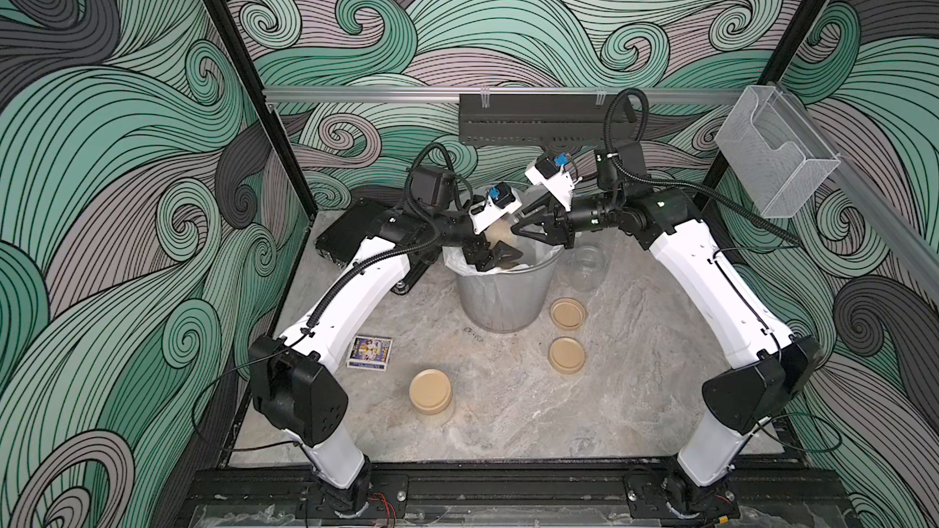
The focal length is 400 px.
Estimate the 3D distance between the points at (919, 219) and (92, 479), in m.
1.31
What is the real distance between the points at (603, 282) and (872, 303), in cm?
51.6
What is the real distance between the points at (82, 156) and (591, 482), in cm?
98.3
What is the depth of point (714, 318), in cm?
48.9
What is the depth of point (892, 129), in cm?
67.4
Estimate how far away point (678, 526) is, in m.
0.72
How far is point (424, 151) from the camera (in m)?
0.62
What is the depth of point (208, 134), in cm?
81.5
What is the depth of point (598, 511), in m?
0.73
